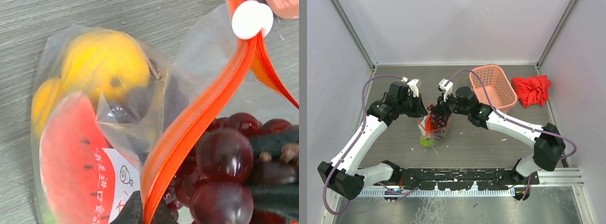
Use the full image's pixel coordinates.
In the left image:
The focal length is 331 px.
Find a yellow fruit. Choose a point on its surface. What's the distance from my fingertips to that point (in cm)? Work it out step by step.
Where the fingertips would meet: pixel (144, 198), depth ≈ 14.9 cm
Yellow fruit: pixel (103, 62), depth ≈ 23.4 cm
Forward = object depth - fingertip depth = 23.4 - 14.9 = 8.5 cm
Right of the fingertips ≈ -3.0 cm
Down from the fingertips ≈ -8.7 cm
Distance = sqrt(forward^2 + right^2 + down^2) = sqrt(8.5^2 + (-3.0)^2 + (-8.7)^2) = 12.5 cm
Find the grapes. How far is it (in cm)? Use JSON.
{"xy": [225, 185], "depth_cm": 11.6}
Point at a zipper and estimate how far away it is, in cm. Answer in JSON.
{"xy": [199, 112], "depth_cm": 12.0}
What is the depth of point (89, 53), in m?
0.239
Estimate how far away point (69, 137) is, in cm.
22.8
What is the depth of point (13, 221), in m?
0.330
